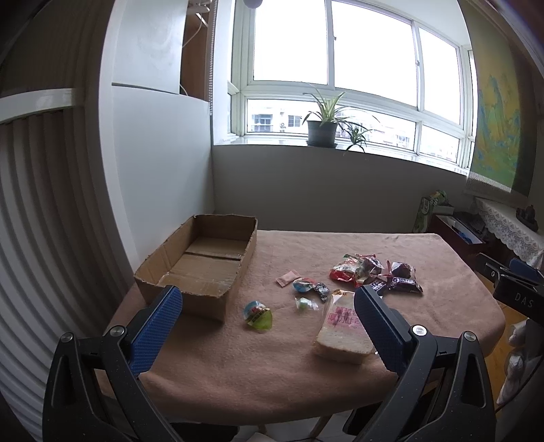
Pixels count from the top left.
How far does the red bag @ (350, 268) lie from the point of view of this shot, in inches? ~15.8 in
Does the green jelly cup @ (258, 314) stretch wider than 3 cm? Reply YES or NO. YES
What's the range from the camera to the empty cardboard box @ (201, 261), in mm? ~429 mm
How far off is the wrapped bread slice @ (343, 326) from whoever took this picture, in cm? ~25.2 cm
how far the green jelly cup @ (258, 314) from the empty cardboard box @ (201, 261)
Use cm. ~19.4 cm
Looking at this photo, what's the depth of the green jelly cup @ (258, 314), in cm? ~29.7 cm
